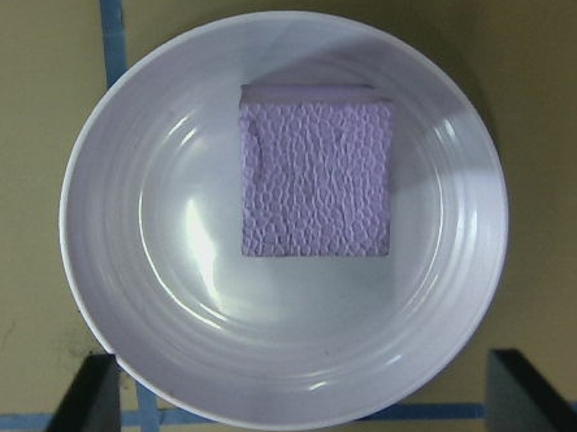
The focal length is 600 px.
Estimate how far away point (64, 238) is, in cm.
26.8
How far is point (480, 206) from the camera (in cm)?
27.1
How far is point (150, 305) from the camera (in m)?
0.294
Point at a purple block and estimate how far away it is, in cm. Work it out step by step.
Position in the image: (315, 140)
Endpoints: (243, 170), (387, 170)
Size in pixels = 387 − 243 = 144 px
Actual size ≈ 5.2 cm
Depth = focal length × actual size / size in pixels = 600 × 5.2 / 144 = 21.7 cm
